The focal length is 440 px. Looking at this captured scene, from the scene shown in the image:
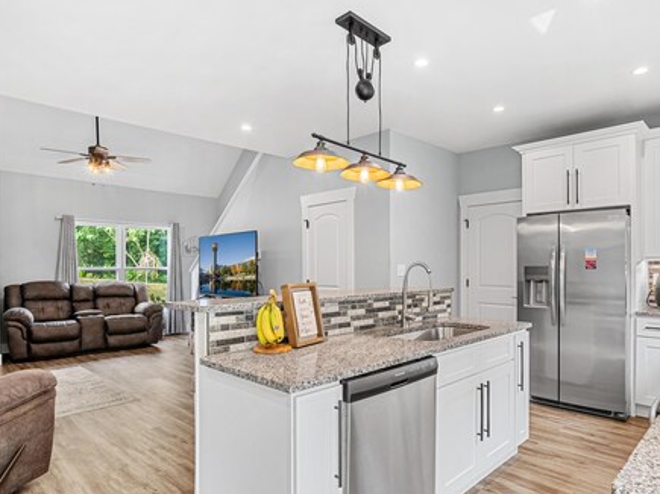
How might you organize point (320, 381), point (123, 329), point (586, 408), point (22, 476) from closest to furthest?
point (320, 381) → point (22, 476) → point (586, 408) → point (123, 329)

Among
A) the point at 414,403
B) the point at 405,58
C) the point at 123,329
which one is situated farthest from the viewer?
the point at 123,329

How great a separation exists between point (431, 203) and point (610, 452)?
9.79 feet

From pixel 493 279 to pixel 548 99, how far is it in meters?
2.05

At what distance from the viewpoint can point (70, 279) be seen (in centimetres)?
753

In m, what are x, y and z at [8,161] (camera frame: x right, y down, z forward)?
(-4.74, -1.25, 7.06)

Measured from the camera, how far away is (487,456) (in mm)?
2482

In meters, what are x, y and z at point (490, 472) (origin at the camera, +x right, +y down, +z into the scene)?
(1.00, 1.39, 2.55)

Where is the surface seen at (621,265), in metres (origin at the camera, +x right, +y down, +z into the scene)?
(2.43, 0.16, 3.43)

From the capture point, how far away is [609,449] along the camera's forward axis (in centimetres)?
284

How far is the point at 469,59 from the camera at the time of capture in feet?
9.82

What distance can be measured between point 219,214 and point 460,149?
5.60 m

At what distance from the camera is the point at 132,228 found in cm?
850

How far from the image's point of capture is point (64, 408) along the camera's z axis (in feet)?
13.5

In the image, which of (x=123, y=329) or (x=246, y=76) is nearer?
(x=246, y=76)

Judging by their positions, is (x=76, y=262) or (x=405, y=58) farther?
(x=76, y=262)

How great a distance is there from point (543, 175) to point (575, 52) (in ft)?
4.60

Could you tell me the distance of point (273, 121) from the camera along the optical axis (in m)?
4.46

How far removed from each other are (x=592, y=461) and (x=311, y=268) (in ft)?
12.2

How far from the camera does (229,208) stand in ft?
25.1

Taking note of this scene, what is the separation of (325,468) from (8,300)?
21.6 feet

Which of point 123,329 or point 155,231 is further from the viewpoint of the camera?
point 155,231

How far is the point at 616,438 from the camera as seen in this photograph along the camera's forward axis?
9.89 ft
